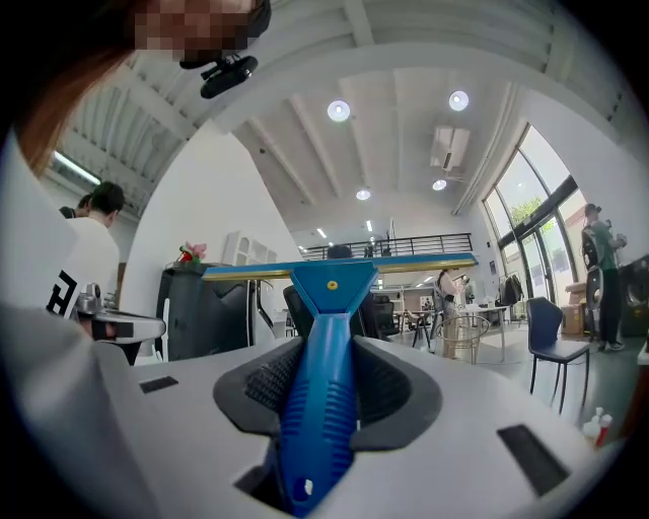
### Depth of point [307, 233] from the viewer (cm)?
746.7

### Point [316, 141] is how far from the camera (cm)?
442.8

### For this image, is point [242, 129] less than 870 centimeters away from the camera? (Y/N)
Y

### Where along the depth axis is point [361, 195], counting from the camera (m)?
5.353

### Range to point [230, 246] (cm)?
211.6

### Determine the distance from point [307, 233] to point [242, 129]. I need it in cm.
507.1

